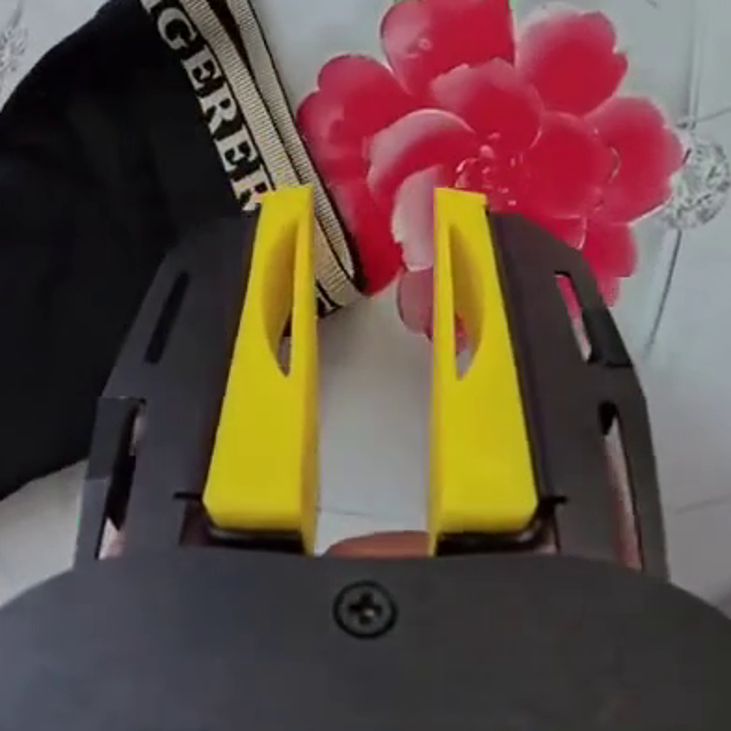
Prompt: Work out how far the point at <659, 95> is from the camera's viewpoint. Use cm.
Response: about 15.3 cm

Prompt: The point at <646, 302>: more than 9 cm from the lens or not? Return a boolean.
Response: true

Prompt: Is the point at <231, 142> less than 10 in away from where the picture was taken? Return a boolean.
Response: true

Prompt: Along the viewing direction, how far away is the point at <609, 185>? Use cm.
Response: about 16.7 cm

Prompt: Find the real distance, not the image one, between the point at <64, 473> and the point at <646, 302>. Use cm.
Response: about 30.1 cm

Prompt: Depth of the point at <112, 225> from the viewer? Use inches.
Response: about 8.7 in

